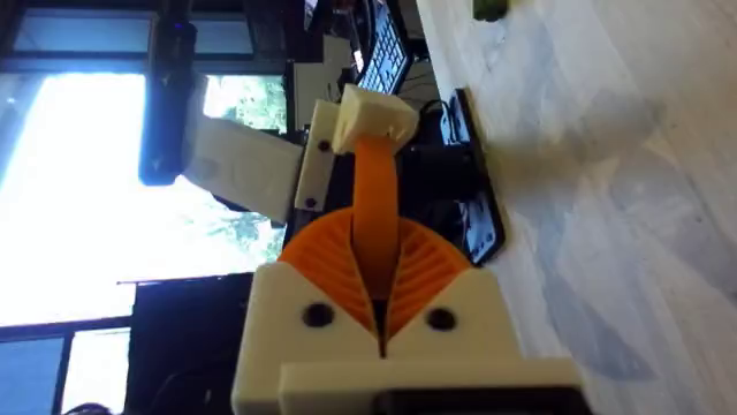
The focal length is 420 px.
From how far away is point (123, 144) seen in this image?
3114 millimetres

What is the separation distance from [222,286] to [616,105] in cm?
204.8

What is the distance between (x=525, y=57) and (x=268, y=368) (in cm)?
32.9

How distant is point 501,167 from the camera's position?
409 millimetres

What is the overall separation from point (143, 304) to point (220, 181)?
6.640 feet

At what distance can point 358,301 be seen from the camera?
15.6cm

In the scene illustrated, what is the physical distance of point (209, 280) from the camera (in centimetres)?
205.1

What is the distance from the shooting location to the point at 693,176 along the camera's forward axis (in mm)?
206

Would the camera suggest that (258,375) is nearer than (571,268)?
Yes

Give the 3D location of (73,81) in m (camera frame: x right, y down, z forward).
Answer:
(-2.440, -0.972, 3.414)

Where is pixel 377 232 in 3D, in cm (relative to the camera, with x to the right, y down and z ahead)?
(0.2, 1.3, 17.8)

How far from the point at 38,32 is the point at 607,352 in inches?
191.87

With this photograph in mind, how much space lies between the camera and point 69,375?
7.137 feet

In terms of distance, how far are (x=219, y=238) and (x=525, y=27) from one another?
2708mm

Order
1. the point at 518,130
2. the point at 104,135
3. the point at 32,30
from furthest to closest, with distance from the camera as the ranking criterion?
1. the point at 32,30
2. the point at 104,135
3. the point at 518,130

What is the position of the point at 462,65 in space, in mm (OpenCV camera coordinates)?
(106, -162, 501)

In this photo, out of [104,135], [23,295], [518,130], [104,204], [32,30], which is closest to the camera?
[518,130]

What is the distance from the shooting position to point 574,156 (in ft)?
0.975

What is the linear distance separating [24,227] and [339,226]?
327.2cm

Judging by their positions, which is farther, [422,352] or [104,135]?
[104,135]

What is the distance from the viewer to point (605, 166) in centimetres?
26.7

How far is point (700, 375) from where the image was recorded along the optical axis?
0.683ft

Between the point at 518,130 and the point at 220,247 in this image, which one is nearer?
the point at 518,130
